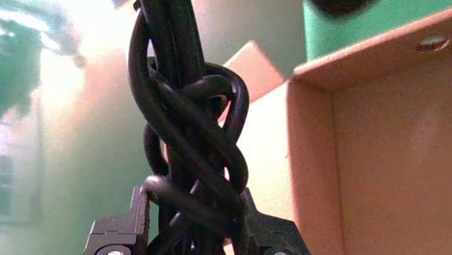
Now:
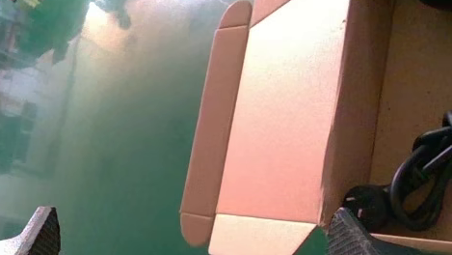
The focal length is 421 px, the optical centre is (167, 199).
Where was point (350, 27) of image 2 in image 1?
[292, 164]
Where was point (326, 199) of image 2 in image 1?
out of view
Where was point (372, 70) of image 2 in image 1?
[327, 194]
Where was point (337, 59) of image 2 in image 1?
[290, 197]
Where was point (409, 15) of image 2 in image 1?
[352, 131]
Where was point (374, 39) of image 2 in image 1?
[322, 162]
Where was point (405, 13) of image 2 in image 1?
[347, 128]
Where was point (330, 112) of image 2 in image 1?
hidden
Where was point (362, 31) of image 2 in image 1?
[309, 160]
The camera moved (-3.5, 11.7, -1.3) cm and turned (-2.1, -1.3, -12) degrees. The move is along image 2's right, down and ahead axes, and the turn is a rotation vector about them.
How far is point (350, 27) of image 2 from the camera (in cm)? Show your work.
In image 1: (292, 164)
Lens distortion: small
Without the rotation = (292, 164) rotated by (2.1, 1.3, 12) degrees = (309, 176)
Parallax in y = 176 − 27 = 149 px
Pixels from centre = 176 − 199 = -23 px
Depth = (focal length × move down − pixels from centre × move ahead) / parallax = (421 × 11.7 − (-23) × (-1.3)) / 149 = (4925.7 − 29.9) / 149 = 4895.8 / 149 = 32.9 cm
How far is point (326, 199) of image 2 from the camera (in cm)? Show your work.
In image 1: out of view, so can't triangulate
Depth by eye ≈ 31.9 cm
